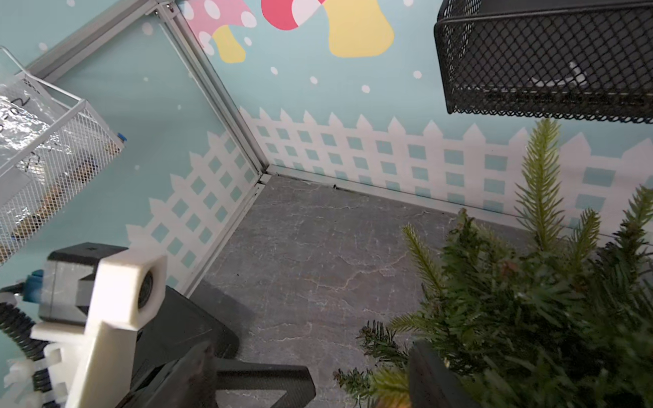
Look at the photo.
How far is it from point x=477, y=279 over to point x=92, y=318 in mm?
=> The distance of point x=477, y=279 from point x=92, y=318 is about 179 mm.
For this image, determine the depth of point x=92, y=318. (in mm)
=> Point x=92, y=318 is at a depth of 150 mm.
Distance between point x=102, y=75 and point x=338, y=313 please
(in mm)
=> Point x=102, y=75 and point x=338, y=313 sit about 530 mm from each other.
How far off is point x=102, y=75 from whoever took this picture in mm?
=> From where the picture was taken, point x=102, y=75 is about 527 mm away.
Depth to point x=338, y=313, please. (in mm)
=> From where the picture was taken, point x=338, y=313 is about 548 mm away.
How far does point x=52, y=30 lie from the point of view of this shot in mm?
=> Point x=52, y=30 lies at roughly 457 mm from the camera.
How far back from point x=477, y=279 is point x=417, y=82 along the optical axis in mm?
=> From the camera, point x=417, y=82 is more distant than point x=477, y=279 by 309 mm.
